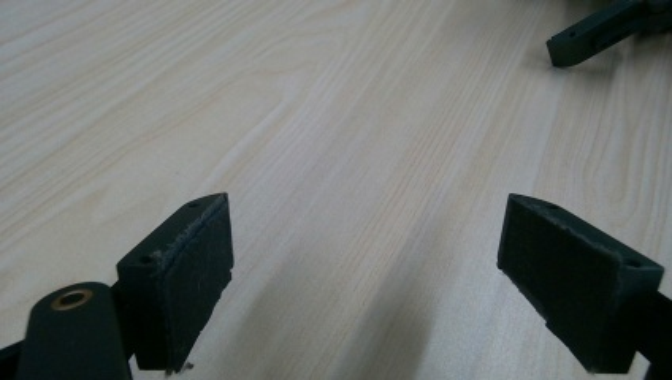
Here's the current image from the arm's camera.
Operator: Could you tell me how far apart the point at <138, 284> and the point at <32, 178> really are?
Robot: 11.7 cm
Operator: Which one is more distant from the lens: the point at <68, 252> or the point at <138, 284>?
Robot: The point at <68, 252>
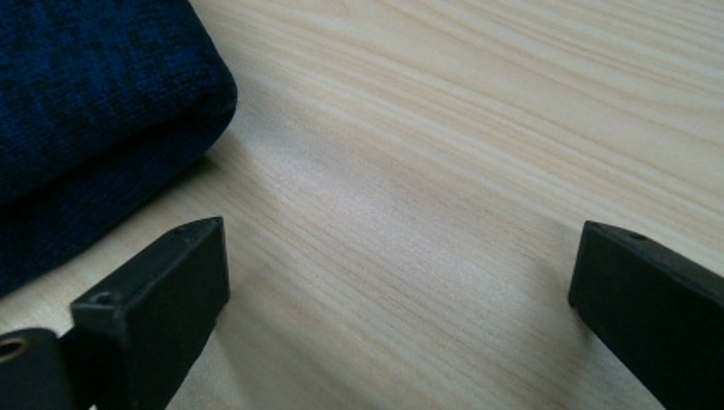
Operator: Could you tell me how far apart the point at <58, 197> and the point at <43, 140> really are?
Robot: 2.2 cm
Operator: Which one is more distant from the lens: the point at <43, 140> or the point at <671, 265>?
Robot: The point at <43, 140>
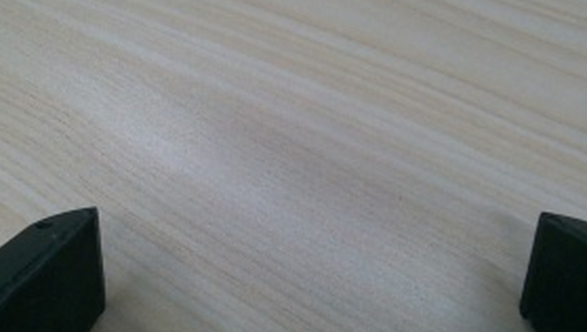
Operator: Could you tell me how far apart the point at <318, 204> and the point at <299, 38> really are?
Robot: 5.4 cm
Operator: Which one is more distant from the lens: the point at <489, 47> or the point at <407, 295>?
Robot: The point at <489, 47>
